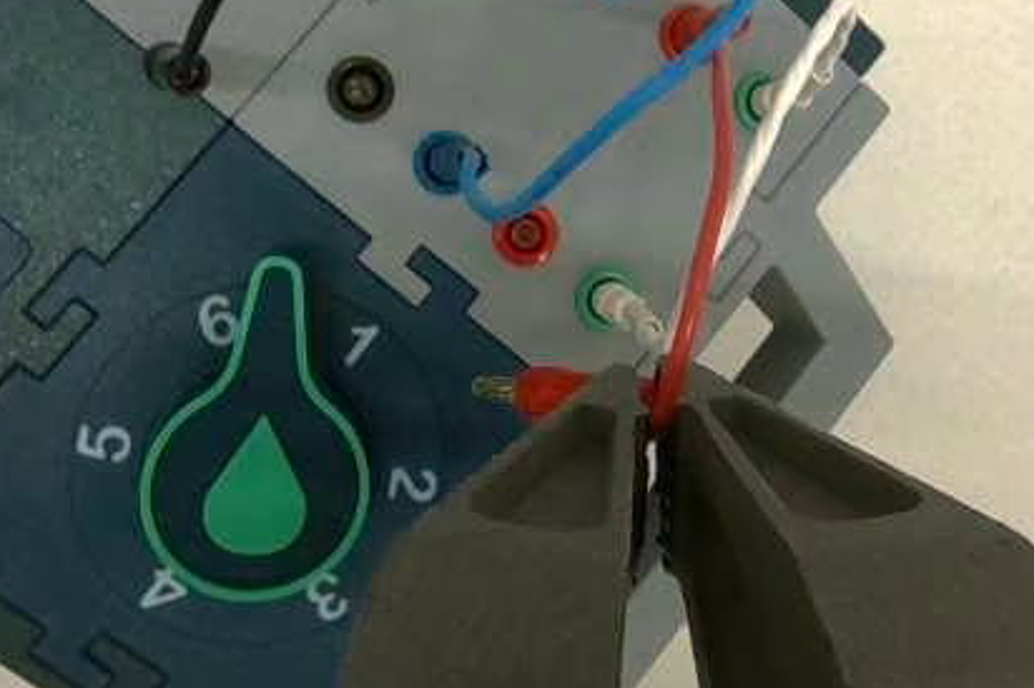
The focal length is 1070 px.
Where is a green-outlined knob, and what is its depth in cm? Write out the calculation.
Position in the image: (257, 463)
Endpoints: (196, 396), (366, 497)
Size in pixels = √((366 - 196)² + (497 - 396)²) = 198 px
Real size ≈ 3.7 cm
Depth = focal length · real size / size in pixels = 1070 · 3.7 / 198 = 20.0 cm
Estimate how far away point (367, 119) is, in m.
0.22
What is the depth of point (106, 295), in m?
0.21
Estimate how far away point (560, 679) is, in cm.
7.0
